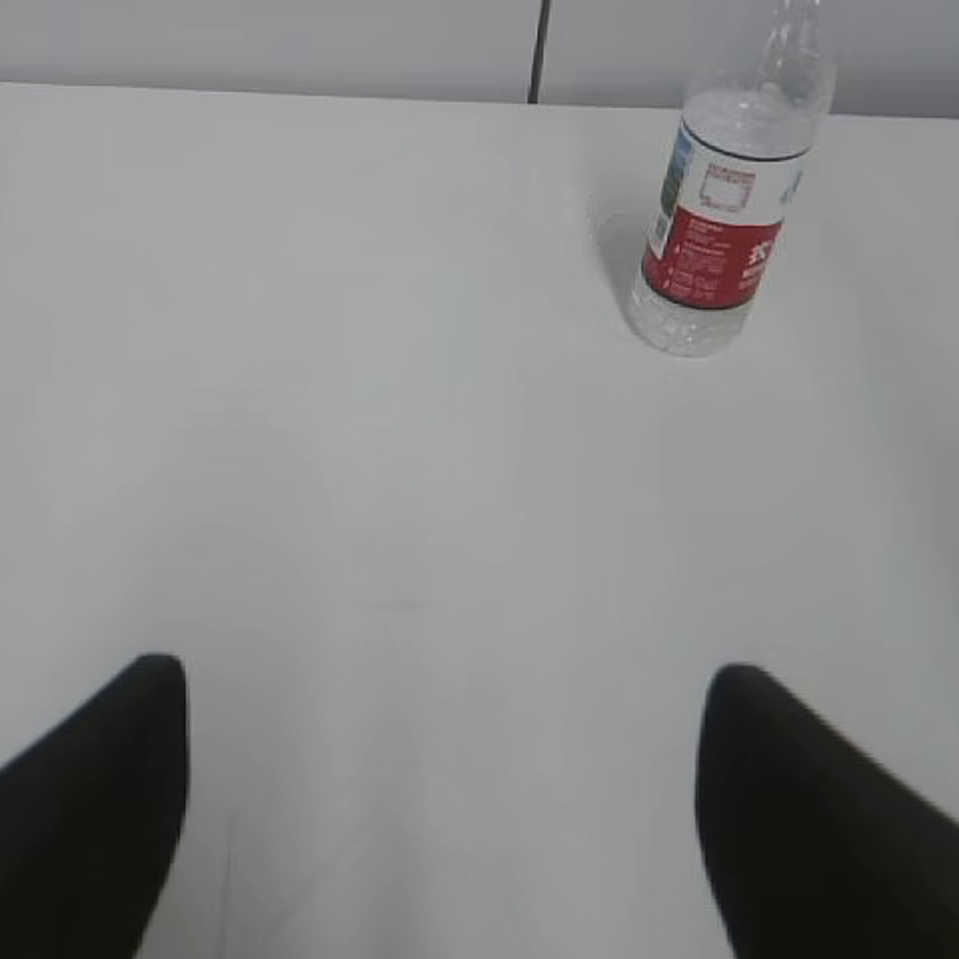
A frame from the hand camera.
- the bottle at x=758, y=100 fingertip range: 37.3 centimetres
